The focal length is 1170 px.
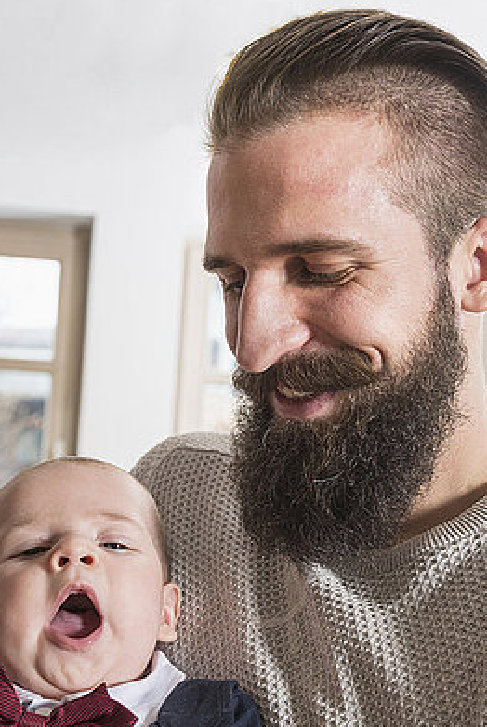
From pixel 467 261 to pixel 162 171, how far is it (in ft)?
13.6

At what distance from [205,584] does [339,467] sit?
0.23 metres

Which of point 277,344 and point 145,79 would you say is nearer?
point 277,344

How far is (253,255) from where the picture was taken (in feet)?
3.91

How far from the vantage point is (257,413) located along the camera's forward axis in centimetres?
127

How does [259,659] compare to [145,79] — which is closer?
[259,659]

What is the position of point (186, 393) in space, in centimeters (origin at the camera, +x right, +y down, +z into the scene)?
(-26, 14, 532)

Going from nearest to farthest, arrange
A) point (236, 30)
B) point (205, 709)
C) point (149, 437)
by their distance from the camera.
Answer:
1. point (205, 709)
2. point (236, 30)
3. point (149, 437)

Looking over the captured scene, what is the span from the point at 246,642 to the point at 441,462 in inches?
11.3

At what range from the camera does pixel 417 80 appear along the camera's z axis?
1261 mm

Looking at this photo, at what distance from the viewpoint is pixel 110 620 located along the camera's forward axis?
1215mm

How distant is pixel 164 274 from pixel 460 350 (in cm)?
402

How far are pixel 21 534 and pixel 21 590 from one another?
0.07m

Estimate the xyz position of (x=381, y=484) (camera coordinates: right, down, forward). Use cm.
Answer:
(14, 13, 122)

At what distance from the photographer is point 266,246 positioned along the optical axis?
118cm

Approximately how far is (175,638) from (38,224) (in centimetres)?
429

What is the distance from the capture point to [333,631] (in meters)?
1.18

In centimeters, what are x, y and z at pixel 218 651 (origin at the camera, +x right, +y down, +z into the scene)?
(-3, 32, 128)

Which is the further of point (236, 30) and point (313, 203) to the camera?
point (236, 30)

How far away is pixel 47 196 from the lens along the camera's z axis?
5246 mm

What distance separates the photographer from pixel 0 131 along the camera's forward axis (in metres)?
5.13

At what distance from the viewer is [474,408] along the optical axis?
4.29 ft

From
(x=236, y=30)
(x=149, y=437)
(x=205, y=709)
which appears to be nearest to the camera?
(x=205, y=709)
